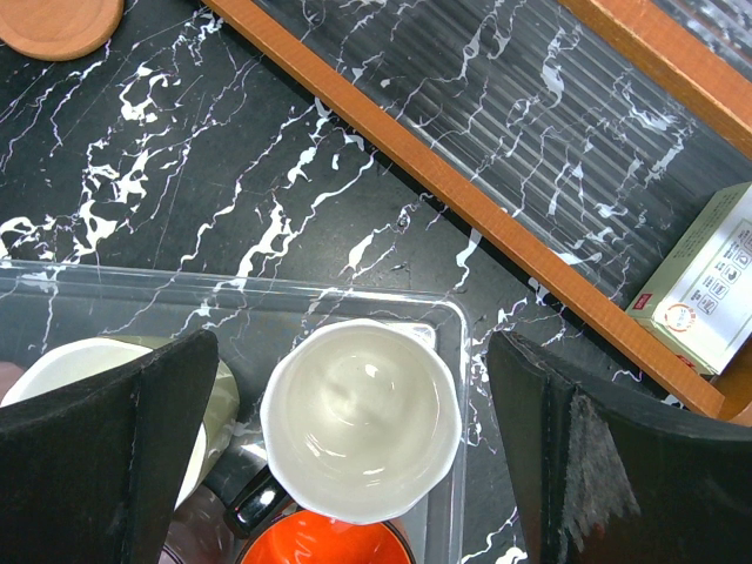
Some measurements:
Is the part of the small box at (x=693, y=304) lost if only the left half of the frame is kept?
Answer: yes
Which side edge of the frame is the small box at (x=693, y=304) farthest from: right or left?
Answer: left
